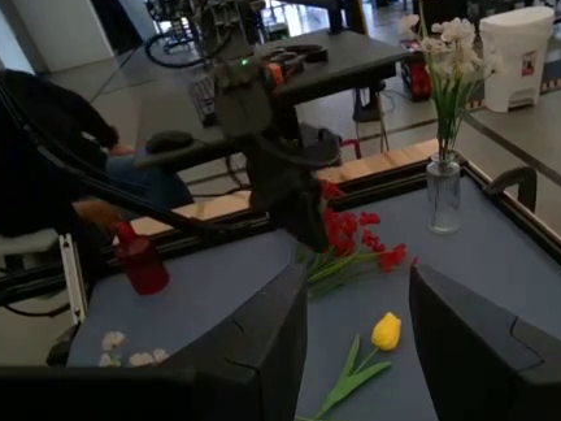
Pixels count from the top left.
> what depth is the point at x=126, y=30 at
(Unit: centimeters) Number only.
543.4
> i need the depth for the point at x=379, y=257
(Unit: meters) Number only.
0.659
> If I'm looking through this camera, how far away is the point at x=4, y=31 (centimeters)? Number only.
491.4
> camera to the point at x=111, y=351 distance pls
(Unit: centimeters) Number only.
62.0
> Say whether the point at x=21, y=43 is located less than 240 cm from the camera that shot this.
no
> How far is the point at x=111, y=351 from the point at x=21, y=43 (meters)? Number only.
5.771
